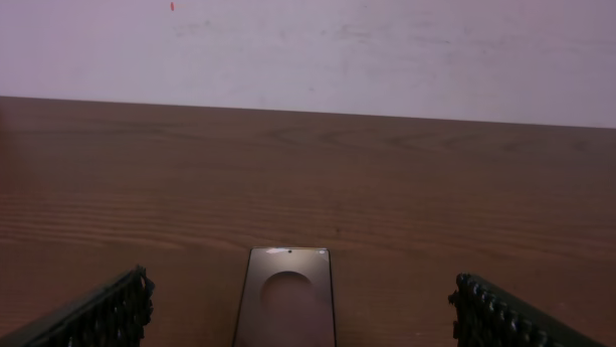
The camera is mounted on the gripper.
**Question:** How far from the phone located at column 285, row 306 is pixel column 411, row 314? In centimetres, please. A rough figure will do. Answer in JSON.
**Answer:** {"estimate_cm": 11}

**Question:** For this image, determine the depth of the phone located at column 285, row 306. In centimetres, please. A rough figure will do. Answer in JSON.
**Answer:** {"estimate_cm": 27}

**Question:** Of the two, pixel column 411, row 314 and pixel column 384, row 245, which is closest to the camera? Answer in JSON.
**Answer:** {"estimate": "pixel column 411, row 314"}

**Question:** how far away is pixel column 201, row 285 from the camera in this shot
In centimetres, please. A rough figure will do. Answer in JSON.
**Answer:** {"estimate_cm": 28}

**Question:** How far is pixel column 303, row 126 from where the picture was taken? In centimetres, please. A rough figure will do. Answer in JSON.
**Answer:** {"estimate_cm": 56}

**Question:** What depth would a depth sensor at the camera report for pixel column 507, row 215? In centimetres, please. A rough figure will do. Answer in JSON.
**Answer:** {"estimate_cm": 39}

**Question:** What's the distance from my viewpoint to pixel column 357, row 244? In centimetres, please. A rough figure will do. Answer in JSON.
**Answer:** {"estimate_cm": 34}

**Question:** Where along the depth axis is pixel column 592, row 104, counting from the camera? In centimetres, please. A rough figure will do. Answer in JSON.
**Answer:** {"estimate_cm": 61}

